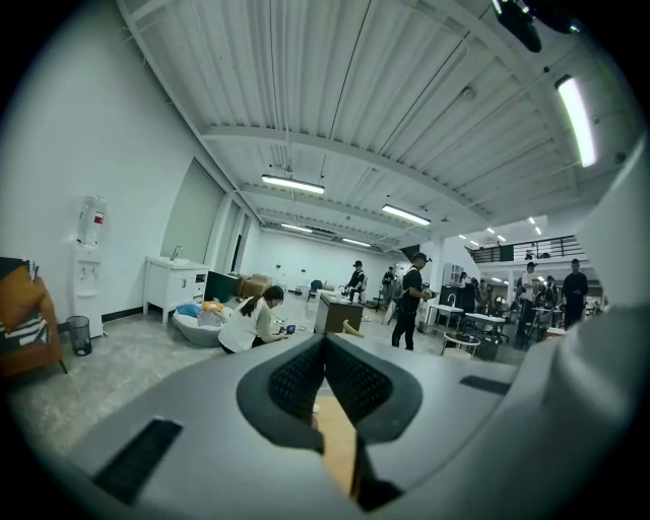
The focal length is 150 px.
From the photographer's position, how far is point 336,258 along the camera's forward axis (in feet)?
17.443

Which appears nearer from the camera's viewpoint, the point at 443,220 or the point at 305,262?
the point at 443,220

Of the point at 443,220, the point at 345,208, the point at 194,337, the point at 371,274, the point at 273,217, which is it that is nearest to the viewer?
the point at 194,337

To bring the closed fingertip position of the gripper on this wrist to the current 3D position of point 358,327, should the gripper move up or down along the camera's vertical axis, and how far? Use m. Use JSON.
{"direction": "down", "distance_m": 0.848}

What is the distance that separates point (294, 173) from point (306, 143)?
1102 millimetres

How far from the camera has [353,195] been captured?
3233 mm

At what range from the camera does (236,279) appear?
10.534ft

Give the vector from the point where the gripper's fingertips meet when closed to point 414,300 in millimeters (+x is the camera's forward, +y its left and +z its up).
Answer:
(1877, -1304, -541)

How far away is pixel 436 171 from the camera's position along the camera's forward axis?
183.5cm

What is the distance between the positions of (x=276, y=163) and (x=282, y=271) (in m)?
3.452

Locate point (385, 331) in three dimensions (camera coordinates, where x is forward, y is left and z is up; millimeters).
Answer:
(3241, -1434, -1695)

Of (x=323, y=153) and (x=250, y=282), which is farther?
(x=250, y=282)

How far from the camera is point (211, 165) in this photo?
2.289m

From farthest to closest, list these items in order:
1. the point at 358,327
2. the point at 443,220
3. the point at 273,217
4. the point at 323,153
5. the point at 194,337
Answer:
the point at 273,217
the point at 443,220
the point at 323,153
the point at 358,327
the point at 194,337

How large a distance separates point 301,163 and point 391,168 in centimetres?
151.5

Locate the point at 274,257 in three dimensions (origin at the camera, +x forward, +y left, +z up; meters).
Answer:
(5.113, 1.679, 0.053)

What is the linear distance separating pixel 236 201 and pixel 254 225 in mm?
1229

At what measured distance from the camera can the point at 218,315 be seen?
172.9cm

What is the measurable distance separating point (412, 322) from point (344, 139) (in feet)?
9.261

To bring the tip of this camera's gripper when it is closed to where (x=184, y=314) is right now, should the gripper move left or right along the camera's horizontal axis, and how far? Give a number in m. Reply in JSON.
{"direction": "left", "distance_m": 1.703}

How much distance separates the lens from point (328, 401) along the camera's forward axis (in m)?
0.588

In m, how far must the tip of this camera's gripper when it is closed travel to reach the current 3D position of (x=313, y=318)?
3.667

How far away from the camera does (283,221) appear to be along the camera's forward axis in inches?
194.26

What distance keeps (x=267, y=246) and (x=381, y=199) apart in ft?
12.669

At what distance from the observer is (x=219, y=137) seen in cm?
160.4

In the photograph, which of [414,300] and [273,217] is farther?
[273,217]

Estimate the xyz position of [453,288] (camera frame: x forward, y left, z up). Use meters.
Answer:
(3.164, -3.270, -0.758)
